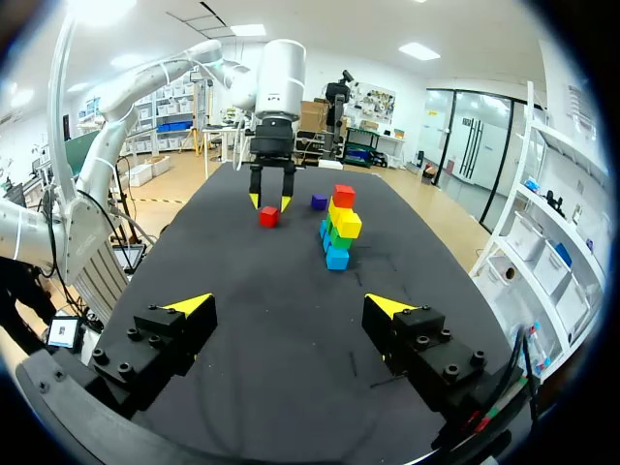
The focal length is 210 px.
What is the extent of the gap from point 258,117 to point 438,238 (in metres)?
0.54

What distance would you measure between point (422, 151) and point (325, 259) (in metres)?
5.06

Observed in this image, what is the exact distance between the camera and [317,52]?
3.07 metres

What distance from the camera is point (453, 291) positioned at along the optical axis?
0.993ft

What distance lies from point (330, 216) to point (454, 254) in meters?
2.12

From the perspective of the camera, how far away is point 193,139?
377.6cm

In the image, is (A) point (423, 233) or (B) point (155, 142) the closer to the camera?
(A) point (423, 233)

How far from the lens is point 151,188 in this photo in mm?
2259

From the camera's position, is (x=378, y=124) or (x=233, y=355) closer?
(x=233, y=355)

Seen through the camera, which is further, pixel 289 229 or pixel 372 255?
pixel 289 229

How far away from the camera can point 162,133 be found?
139.96 inches

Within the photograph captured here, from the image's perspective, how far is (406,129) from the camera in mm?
3922

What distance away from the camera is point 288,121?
0.37 metres

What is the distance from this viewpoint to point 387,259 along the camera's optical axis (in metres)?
0.38

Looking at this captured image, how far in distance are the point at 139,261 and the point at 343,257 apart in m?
0.98

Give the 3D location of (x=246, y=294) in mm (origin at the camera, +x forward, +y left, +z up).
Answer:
(278, 73, -99)

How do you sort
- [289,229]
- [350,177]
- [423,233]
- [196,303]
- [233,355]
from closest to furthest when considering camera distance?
1. [196,303]
2. [233,355]
3. [289,229]
4. [423,233]
5. [350,177]

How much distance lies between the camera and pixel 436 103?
318.6 centimetres

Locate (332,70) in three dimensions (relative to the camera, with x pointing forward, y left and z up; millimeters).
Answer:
(3289, -737, 3227)

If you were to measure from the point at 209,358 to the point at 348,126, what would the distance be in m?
4.56

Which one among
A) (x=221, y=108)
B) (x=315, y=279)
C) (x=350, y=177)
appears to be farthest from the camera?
(x=221, y=108)

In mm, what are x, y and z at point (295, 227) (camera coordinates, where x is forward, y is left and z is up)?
(440, 2, -2)

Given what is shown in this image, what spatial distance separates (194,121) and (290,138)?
436.3 cm
